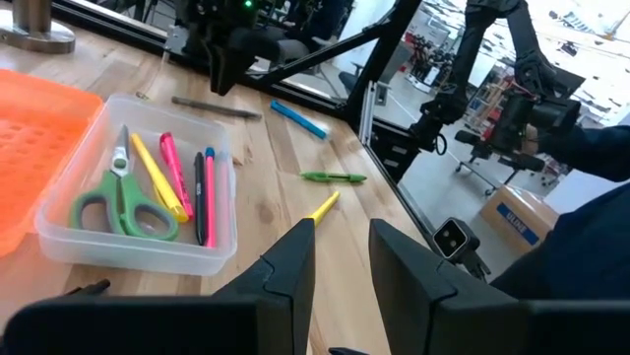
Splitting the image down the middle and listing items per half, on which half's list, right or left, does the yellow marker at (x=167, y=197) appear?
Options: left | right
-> left
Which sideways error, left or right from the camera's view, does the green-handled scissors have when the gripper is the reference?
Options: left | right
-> left
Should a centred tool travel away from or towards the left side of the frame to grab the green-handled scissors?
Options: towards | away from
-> towards
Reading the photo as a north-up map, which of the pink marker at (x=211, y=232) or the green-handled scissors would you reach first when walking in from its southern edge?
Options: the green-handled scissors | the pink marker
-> the pink marker
